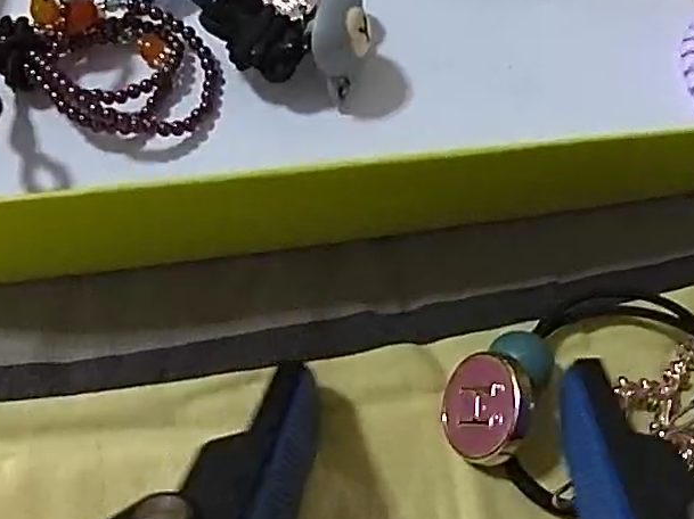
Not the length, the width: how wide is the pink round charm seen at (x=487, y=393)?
0.016 m.
